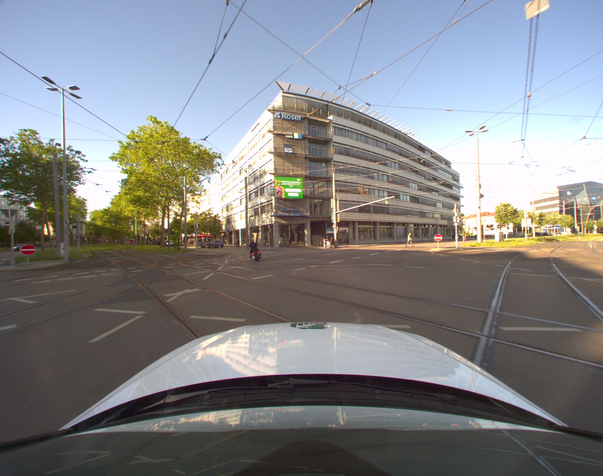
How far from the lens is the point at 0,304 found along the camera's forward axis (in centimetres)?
538

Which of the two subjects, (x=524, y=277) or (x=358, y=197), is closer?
(x=524, y=277)

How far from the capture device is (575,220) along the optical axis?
72577 millimetres

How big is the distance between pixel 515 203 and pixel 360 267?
119 feet

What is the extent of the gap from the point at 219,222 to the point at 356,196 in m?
34.5

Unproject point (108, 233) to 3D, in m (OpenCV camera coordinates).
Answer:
(-67.11, -1.20, 76.77)

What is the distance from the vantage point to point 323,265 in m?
11.6

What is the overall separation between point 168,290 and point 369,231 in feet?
136

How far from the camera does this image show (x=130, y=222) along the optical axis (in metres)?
65.3

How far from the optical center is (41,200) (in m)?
29.8

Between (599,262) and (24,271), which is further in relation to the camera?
(24,271)

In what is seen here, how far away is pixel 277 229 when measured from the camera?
1406 inches

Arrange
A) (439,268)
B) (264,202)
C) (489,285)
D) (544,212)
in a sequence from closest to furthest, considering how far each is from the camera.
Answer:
(489,285)
(439,268)
(264,202)
(544,212)

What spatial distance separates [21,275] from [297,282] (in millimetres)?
13475

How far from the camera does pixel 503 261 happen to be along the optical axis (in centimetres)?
1141

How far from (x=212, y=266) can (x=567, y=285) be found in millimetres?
13497

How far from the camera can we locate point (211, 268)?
11636 mm

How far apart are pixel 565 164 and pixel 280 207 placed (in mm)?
29754

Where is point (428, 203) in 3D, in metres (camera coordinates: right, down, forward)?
(31.23, -8.43, 57.56)

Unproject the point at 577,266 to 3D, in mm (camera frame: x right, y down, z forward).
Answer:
(10997, 1185, 9143)

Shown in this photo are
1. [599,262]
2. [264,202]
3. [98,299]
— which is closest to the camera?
[98,299]

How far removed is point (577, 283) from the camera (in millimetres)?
6259

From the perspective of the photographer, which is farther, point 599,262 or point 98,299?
point 599,262
